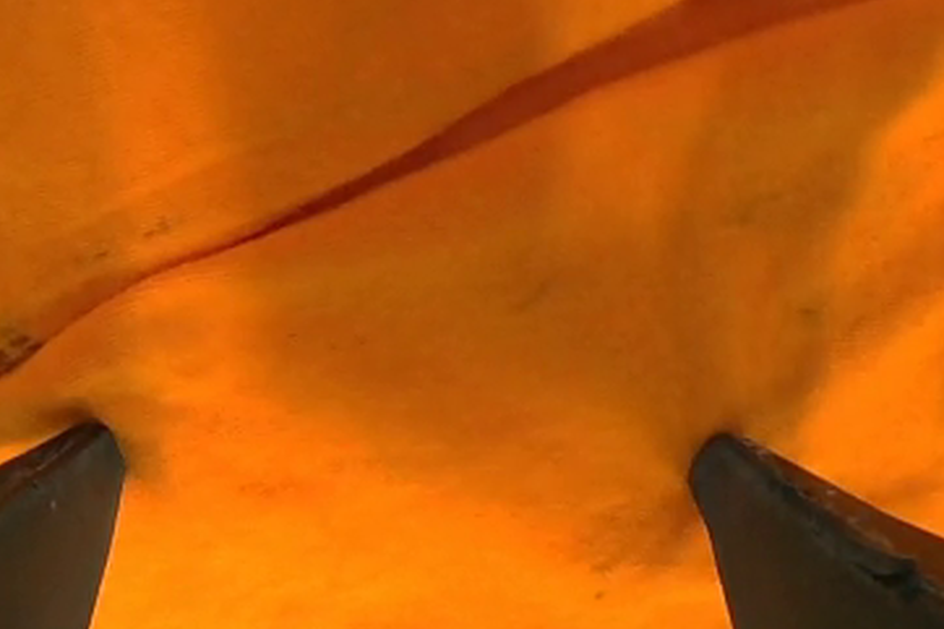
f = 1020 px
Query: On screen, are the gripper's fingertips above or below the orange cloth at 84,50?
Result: below
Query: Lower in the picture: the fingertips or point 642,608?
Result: point 642,608
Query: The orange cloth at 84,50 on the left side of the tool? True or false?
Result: true
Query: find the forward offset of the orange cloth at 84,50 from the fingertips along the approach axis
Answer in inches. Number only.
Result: 0.6
